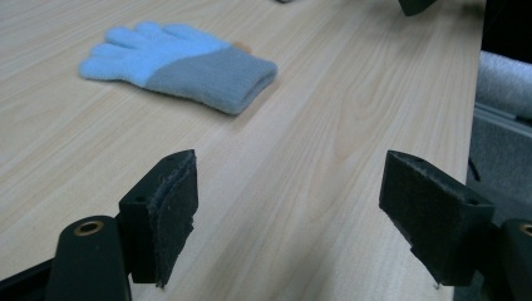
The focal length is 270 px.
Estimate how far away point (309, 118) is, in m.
0.178
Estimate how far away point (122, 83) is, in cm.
18.9
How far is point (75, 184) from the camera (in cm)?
14.0
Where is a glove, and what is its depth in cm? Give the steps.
Location: (171, 59)
Endpoints: (104, 44), (268, 84)
Size in the image = sqrt((268 - 104)^2 + (84 - 44)^2) = 169 px
Actual size: about 12.5 cm
Depth = focal length * actual size / size in the image = 270 * 12.5 / 169 = 20.0 cm
